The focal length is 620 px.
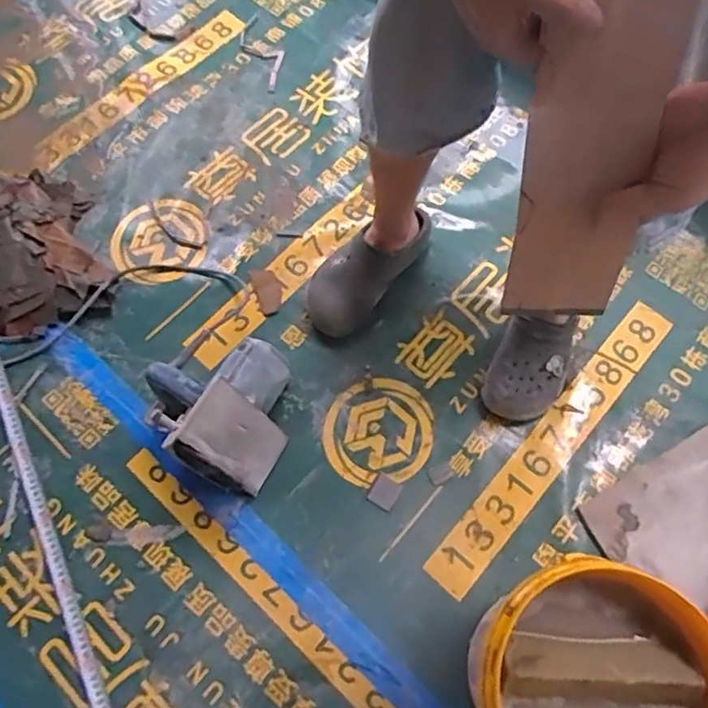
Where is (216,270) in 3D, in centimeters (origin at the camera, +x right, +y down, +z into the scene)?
(-22.7, -13.8, 102.4)

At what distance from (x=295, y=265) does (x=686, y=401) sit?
2.120 ft

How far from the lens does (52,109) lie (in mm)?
1142

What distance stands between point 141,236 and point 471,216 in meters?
0.572

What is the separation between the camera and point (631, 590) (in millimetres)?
674

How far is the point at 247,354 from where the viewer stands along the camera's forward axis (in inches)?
34.65

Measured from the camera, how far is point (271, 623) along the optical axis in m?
0.830

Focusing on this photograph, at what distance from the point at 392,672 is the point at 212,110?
3.220 feet

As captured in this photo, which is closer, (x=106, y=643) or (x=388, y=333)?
(x=106, y=643)

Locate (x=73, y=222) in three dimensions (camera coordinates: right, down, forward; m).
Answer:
(-0.467, -0.219, 1.029)

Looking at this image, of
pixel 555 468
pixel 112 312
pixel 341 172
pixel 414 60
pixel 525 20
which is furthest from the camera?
pixel 341 172

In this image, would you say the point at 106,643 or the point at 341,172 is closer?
the point at 106,643

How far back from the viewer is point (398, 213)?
2.980 feet

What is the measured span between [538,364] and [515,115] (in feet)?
1.696

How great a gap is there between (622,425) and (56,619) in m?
0.829

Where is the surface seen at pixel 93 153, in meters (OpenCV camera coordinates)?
(-0.468, -0.360, 1.108)

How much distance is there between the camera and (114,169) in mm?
1101

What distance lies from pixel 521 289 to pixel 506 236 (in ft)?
1.748

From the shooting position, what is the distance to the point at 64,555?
0.851m

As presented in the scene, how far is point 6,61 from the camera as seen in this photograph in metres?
1.188

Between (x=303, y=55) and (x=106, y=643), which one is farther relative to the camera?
(x=303, y=55)

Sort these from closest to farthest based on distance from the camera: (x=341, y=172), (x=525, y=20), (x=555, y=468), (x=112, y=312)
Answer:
1. (x=525, y=20)
2. (x=555, y=468)
3. (x=112, y=312)
4. (x=341, y=172)

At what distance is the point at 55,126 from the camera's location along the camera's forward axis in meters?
1.124
